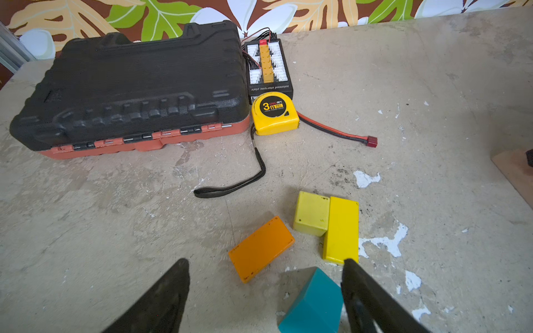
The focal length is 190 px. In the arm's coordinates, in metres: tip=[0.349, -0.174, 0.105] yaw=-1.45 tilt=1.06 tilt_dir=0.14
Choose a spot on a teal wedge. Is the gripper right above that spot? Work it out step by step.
Teal wedge: pixel (314, 302)
Spot straight below the gripper: (267, 284)
Error right in the picture ≈ 0.037 m
Error up in the picture ≈ -0.013 m
Picture right, in the arm's axes = (cos(yaw), sin(yaw)) = (cos(-1.45), sin(-1.45)) = (0.121, -0.993)
Picture up, in the arm's axes = (-sin(yaw), cos(yaw)) = (0.993, 0.121)
Move = error right · picture right + error up · picture up = 0.037 · (0.121, -0.993) + (-0.013) · (0.993, 0.121) = (-0.008, -0.038) m
Target = tip + move = (0.349, -0.174) + (-0.008, -0.038) = (0.341, -0.212) m
Distance to move = √((-0.008)² + (-0.038)²) = 0.039 m
Lined up (within 0.02 m)? 0.039 ≥ 0.02, so no
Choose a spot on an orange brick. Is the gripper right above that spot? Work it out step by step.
Orange brick: pixel (261, 249)
Spot straight below the gripper: (267, 284)
Error right in the picture ≈ -0.004 m
Error up in the picture ≈ 0.025 m
Picture right, in the arm's axes = (cos(yaw), sin(yaw)) = (cos(-1.45), sin(-1.45)) = (0.121, -0.993)
Picture up, in the arm's axes = (-sin(yaw), cos(yaw)) = (0.993, 0.121)
Move = error right · picture right + error up · picture up = -0.004 · (0.121, -0.993) + 0.025 · (0.993, 0.121) = (0.024, 0.007) m
Target = tip + move = (0.349, -0.174) + (0.024, 0.007) = (0.373, -0.167) m
Distance to move = √(0.024² + 0.007²) = 0.025 m
Lined up (within 0.02 m)? 0.025 ≥ 0.02, so no
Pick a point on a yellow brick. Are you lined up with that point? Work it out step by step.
Yellow brick: pixel (342, 229)
Spot straight below the gripper: (267, 284)
Error right in the picture ≈ 0.072 m
Error up in the picture ≈ 0.041 m
Picture right, in the arm's axes = (cos(yaw), sin(yaw)) = (cos(-1.45), sin(-1.45)) = (0.121, -0.993)
Picture up, in the arm's axes = (-sin(yaw), cos(yaw)) = (0.993, 0.121)
Move = error right · picture right + error up · picture up = 0.072 · (0.121, -0.993) + 0.041 · (0.993, 0.121) = (0.049, -0.067) m
Target = tip + move = (0.349, -0.174) + (0.049, -0.067) = (0.398, -0.241) m
Distance to move = √(0.049² + (-0.067)²) = 0.083 m
Lined up (within 0.02 m)? 0.083 ≥ 0.02, so no
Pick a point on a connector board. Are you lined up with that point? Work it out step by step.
Connector board: pixel (268, 66)
Spot straight below the gripper: (267, 284)
Error right in the picture ≈ 0.008 m
Error up in the picture ≈ 0.274 m
Picture right, in the arm's axes = (cos(yaw), sin(yaw)) = (cos(-1.45), sin(-1.45)) = (0.121, -0.993)
Picture up, in the arm's axes = (-sin(yaw), cos(yaw)) = (0.993, 0.121)
Move = error right · picture right + error up · picture up = 0.008 · (0.121, -0.993) + 0.274 · (0.993, 0.121) = (0.273, 0.025) m
Target = tip + move = (0.349, -0.174) + (0.273, 0.025) = (0.622, -0.149) m
Distance to move = √(0.273² + 0.025²) = 0.274 m
Lined up (within 0.02 m)? 0.274 ≥ 0.02, so no
